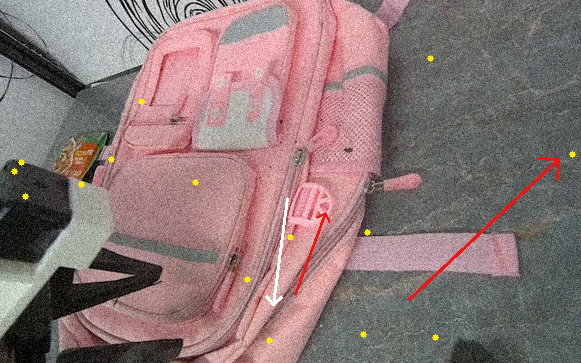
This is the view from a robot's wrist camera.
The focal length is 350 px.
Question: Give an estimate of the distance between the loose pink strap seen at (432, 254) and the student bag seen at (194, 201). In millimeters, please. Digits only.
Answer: 209

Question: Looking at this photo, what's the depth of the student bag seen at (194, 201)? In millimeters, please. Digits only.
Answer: 331

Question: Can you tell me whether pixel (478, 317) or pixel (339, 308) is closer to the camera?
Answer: pixel (478, 317)

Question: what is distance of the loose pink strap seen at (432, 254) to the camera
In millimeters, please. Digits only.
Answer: 256

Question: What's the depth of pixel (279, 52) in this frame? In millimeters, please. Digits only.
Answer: 346

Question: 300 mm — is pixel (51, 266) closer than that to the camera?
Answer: yes

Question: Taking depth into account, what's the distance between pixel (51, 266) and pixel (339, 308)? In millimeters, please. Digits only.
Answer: 195

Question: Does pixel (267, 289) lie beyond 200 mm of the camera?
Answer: yes

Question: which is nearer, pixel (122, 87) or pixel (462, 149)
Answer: pixel (462, 149)

